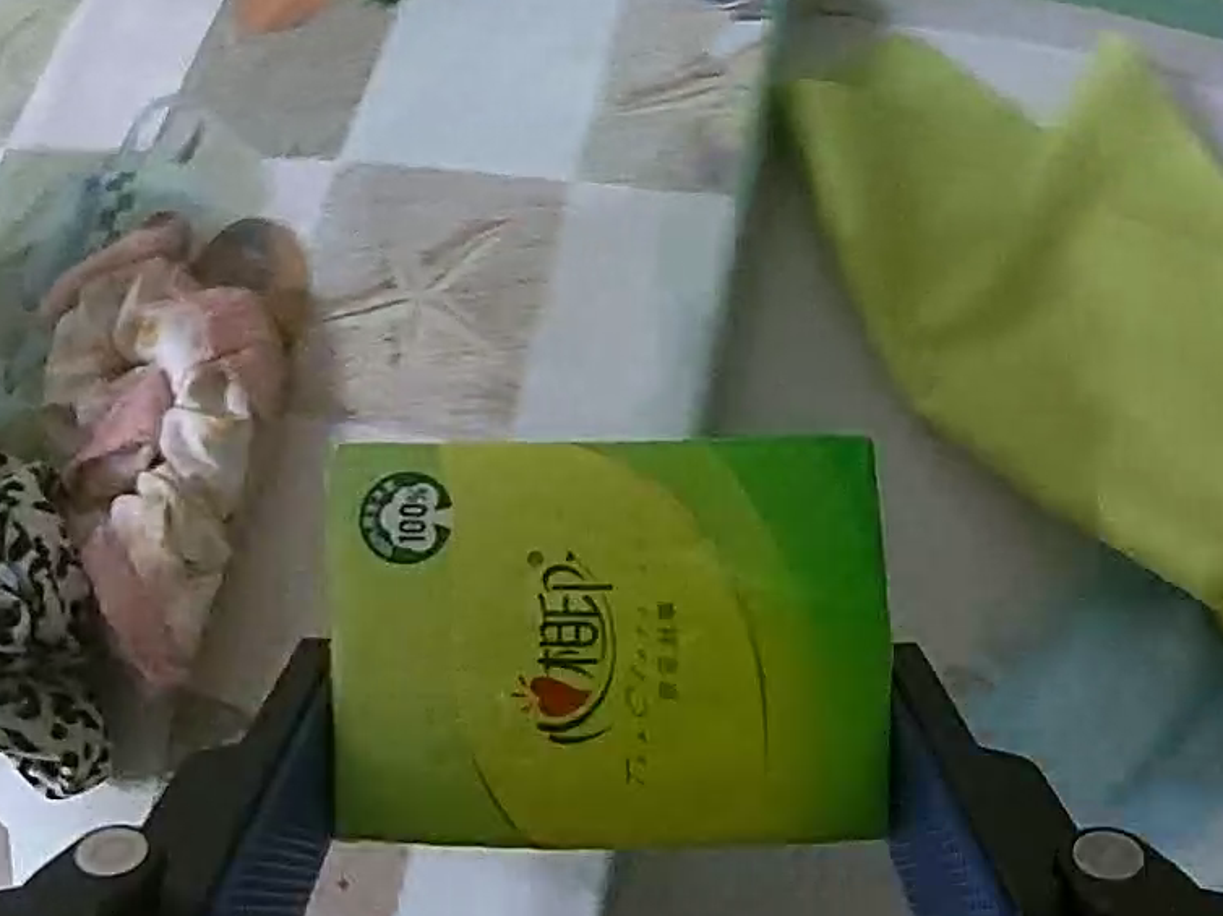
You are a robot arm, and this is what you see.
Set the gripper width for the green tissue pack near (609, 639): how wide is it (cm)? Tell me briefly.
To grasp the green tissue pack near (609, 639), the gripper must open about 6.2cm.
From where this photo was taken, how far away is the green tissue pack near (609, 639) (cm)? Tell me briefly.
The green tissue pack near (609, 639) has a depth from the camera of 10.5cm.
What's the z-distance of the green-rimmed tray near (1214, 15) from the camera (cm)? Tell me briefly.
The distance from the camera to the green-rimmed tray near (1214, 15) is 19.2cm.
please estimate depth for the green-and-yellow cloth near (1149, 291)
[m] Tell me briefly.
The range from the camera to the green-and-yellow cloth near (1149, 291) is 0.169m.
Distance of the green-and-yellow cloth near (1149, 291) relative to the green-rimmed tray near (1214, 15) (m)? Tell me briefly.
Going straight from the green-rimmed tray near (1214, 15) to the green-and-yellow cloth near (1149, 291) covers 0.085m.
